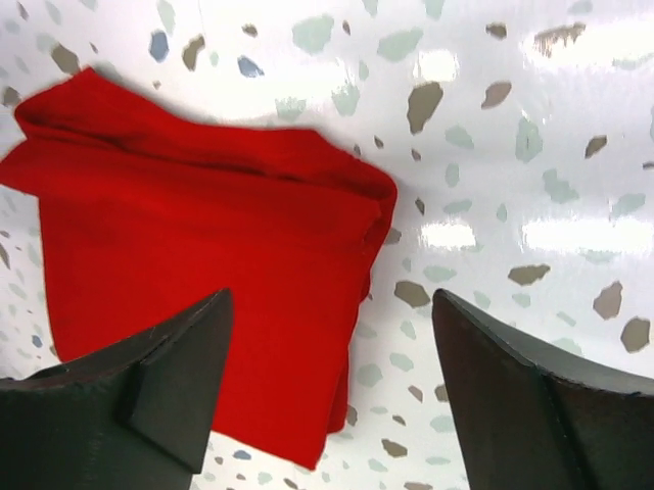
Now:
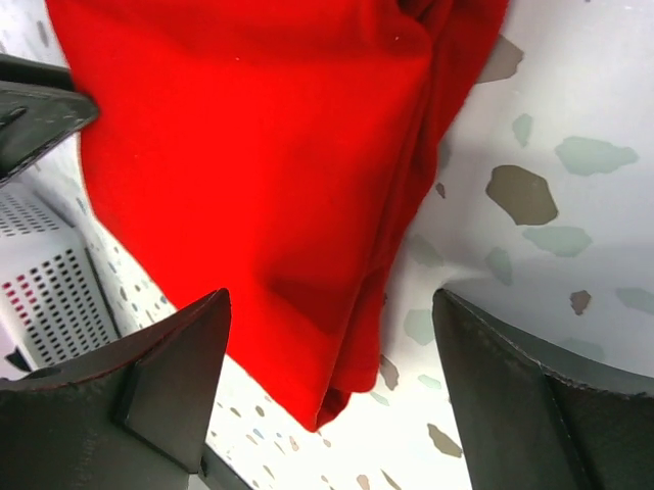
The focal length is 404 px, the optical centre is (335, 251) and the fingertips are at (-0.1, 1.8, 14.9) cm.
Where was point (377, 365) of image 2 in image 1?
[346, 409]
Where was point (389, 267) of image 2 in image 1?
[349, 344]
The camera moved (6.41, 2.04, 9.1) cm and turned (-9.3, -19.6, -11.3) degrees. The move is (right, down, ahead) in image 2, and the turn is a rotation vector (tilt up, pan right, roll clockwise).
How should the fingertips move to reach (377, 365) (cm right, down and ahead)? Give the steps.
Same point in image 1: (346, 409)
Lens distortion: small
Corrected for the turn = (346, 409) rotated by (9.3, 19.6, 11.3) degrees = (460, 357)
Parallax in x = 460 − 377 = 83 px
Pixels from centre = 460 − 335 = 125 px
Depth = (focal length × move right − pixels from centre × move ahead) / parallax = (404 × 6.41 − 125 × 9.1) / 83 = (2589.64 − 1137.5) / 83 = 1452.14 / 83 = 17.5 cm
Right of the camera = (x − centre x) × depth / focal length = (377 − 335) × 17.5 / 404 = 1.8 cm
Down from the camera = (y − centre y) × depth / focal length = (365 − 251) × 17.5 / 404 = 4.9 cm
Offset = (right, down, depth) − fingertips = (1.8, 4.9, 17.5) − (-0.1, 1.8, 14.9) = (1.9, 3.1, 2.6) cm
Between the fingers? no
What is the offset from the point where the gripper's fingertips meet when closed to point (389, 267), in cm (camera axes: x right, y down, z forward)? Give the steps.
Same point in image 1: (349, 344)
Lens distortion: small
Corrected for the turn = (349, 344) rotated by (9.3, 19.6, 11.3) degrees = (478, 296)
Parallax in x = 478 − 389 = 89 px
Pixels from centre = 478 − 335 = 143 px
Depth = (focal length × move right − pixels from centre × move ahead) / parallax = (404 × 6.41 − 143 × 9.1) / 89 = (2589.64 − 1301.3) / 89 = 1288.34 / 89 = 14.5 cm
Right of the camera = (x − centre x) × depth / focal length = (389 − 335) × 14.5 / 404 = 1.9 cm
Down from the camera = (y − centre y) × depth / focal length = (267 − 251) × 14.5 / 404 = 0.6 cm
Offset = (right, down, depth) − fingertips = (1.9, 0.6, 14.5) − (-0.1, 1.8, 14.9) = (2.0, -1.2, -0.4) cm
Between the fingers? maybe
